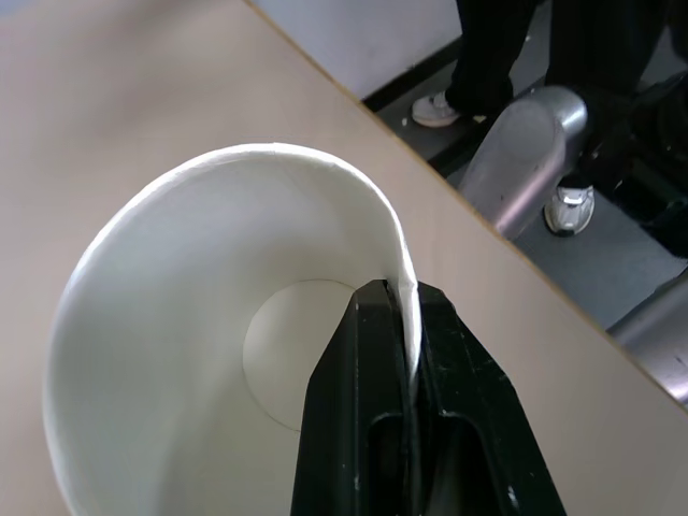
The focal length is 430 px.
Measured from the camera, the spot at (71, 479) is 70 mm away.
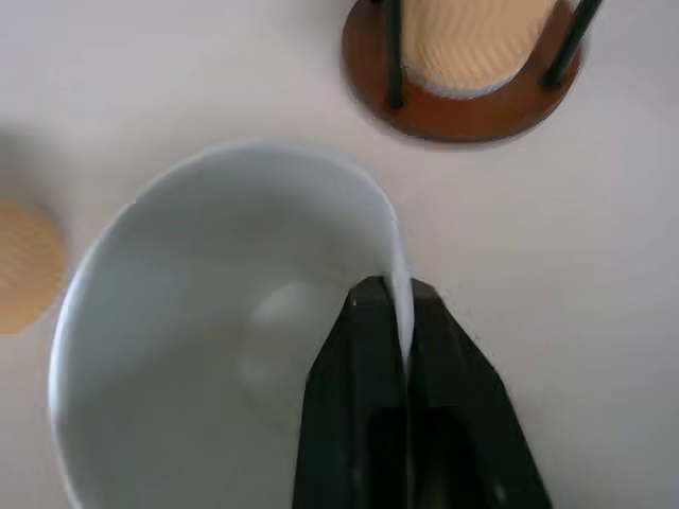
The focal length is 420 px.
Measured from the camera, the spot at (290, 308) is 139 mm away.
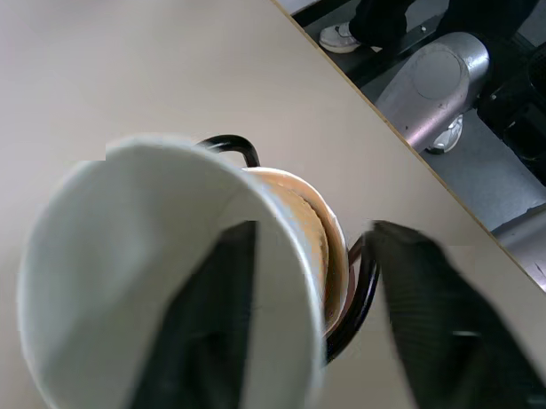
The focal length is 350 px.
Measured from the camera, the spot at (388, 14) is 924 mm away.
